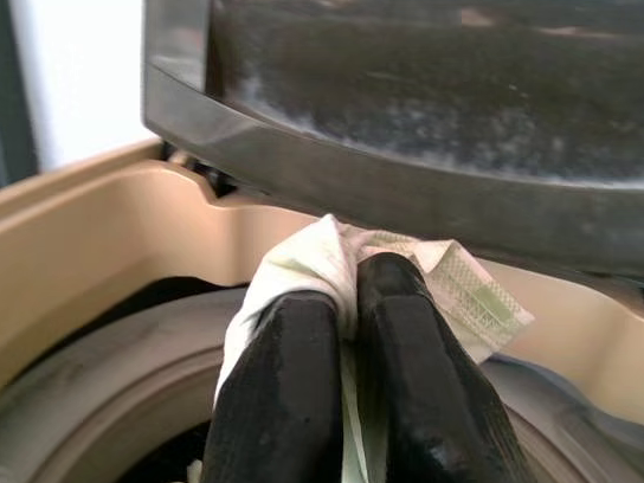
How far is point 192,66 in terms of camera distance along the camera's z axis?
12.08 inches

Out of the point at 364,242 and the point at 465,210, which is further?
the point at 465,210

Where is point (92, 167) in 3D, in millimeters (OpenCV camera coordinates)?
(-142, -46, 292)

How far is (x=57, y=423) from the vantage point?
275 millimetres

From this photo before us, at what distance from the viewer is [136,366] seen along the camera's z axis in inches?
12.15

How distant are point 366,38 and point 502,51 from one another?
0.247 feet

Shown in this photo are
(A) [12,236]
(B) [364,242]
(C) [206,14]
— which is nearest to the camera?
(B) [364,242]

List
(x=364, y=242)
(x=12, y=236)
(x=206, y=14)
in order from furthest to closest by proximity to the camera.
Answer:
(x=206, y=14)
(x=12, y=236)
(x=364, y=242)

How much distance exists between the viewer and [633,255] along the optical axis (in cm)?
26.5

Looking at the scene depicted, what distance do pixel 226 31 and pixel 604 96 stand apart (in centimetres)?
21.7

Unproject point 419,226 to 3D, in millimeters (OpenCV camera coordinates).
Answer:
(62, -9, 307)

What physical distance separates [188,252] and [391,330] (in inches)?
10.95

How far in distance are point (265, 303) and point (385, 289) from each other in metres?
0.02

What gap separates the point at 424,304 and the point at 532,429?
0.973ft

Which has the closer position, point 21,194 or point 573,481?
point 21,194

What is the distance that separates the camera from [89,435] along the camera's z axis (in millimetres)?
280

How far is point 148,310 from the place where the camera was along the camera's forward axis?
1.117 feet

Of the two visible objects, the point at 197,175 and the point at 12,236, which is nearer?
the point at 12,236

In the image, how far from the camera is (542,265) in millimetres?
286

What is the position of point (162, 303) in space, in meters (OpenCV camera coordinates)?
(-0.118, 0.046, 0.351)

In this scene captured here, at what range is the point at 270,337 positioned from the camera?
0.220ft

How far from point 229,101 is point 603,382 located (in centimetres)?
29.3

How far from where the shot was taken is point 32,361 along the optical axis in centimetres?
29.0
